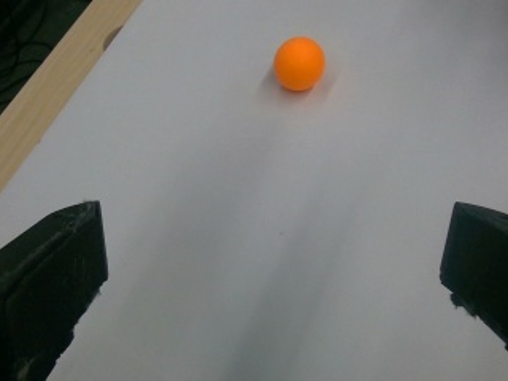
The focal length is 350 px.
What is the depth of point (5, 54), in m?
1.528
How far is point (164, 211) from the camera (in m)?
0.277
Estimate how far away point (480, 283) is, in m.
0.071
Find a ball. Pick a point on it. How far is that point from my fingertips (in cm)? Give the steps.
Where the fingertips would meet: pixel (272, 213), depth ≈ 11.4 cm
Ball: pixel (299, 64), depth ≈ 26.2 cm
Forward = object depth - fingertip depth = 26.2 - 11.4 = 14.8 cm
Right of the fingertips ≈ 3.3 cm
Down from the fingertips ≈ -10.4 cm
Total distance = sqrt(forward^2 + right^2 + down^2) = sqrt(14.8^2 + 3.3^2 + (-10.4)^2) = 18.4 cm
